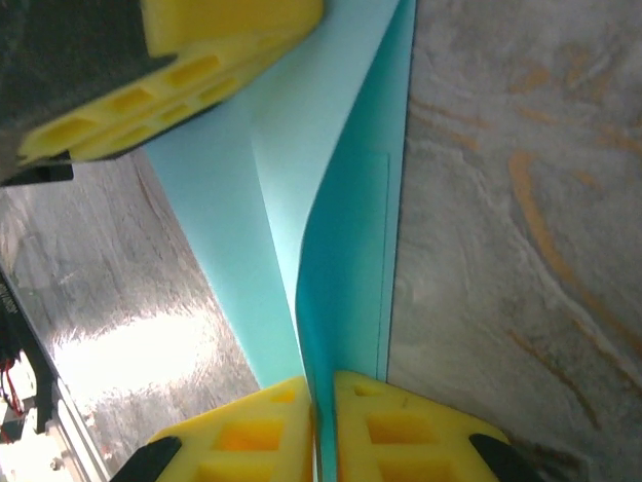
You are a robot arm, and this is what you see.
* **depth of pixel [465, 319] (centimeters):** 7.2
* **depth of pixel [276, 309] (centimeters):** 10.8
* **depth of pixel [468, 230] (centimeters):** 7.0
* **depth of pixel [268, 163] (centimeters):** 10.0
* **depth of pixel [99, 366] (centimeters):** 21.6
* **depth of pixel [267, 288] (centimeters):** 10.9
